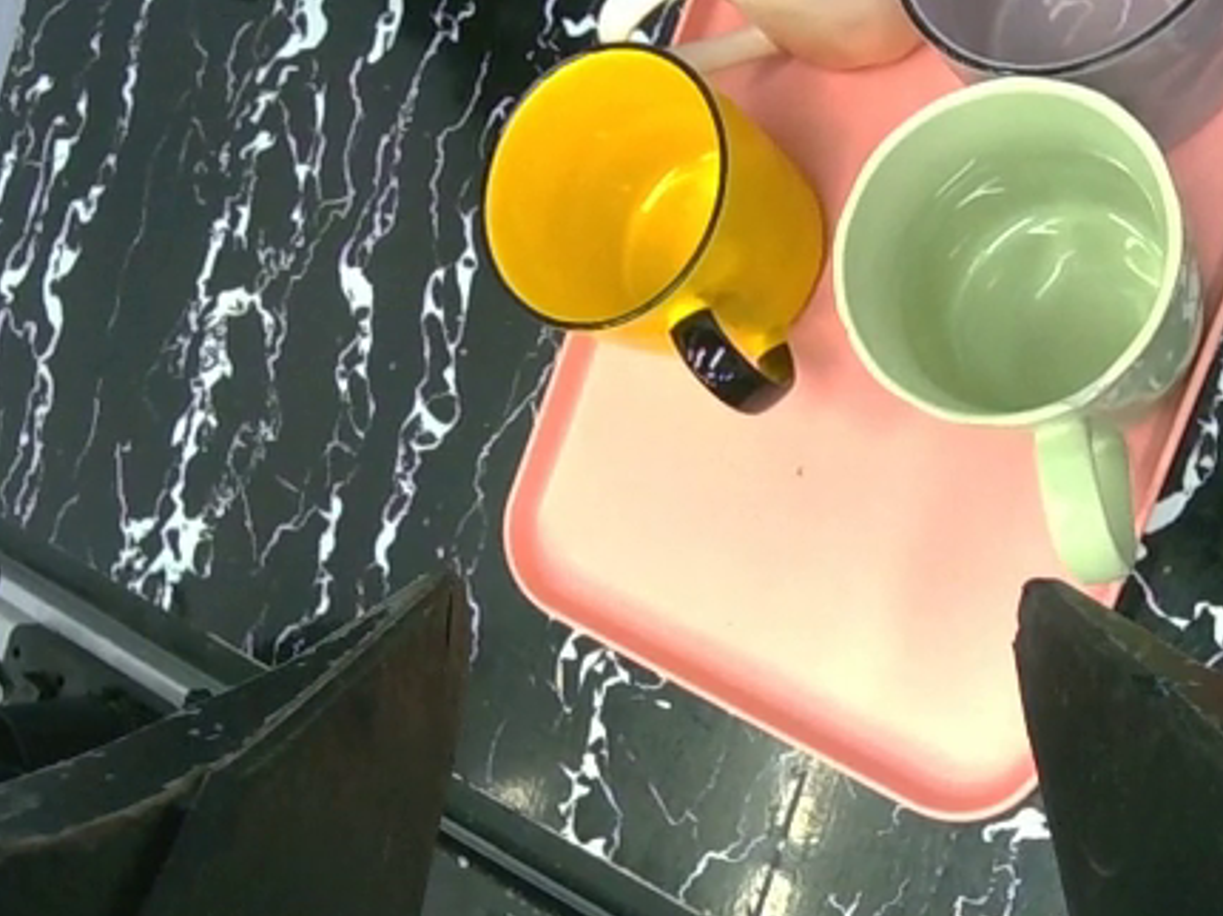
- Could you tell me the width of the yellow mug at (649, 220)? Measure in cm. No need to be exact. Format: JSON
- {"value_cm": 8}
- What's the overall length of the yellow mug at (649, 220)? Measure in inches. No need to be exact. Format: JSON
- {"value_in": 4}
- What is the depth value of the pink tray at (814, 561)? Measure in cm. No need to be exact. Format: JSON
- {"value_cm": 38}
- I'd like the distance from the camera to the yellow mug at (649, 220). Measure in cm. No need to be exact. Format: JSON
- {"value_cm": 41}
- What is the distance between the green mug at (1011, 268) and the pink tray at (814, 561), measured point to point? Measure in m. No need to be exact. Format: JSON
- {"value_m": 0.12}
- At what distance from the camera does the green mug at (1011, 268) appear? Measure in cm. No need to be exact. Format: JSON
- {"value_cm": 36}
